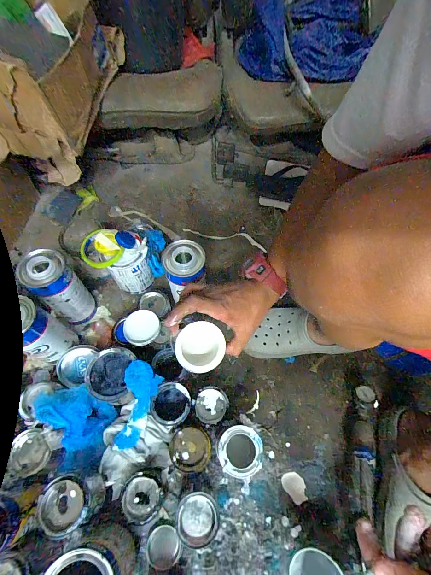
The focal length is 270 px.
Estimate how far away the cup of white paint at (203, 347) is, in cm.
41.9
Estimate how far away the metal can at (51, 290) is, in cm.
58.7
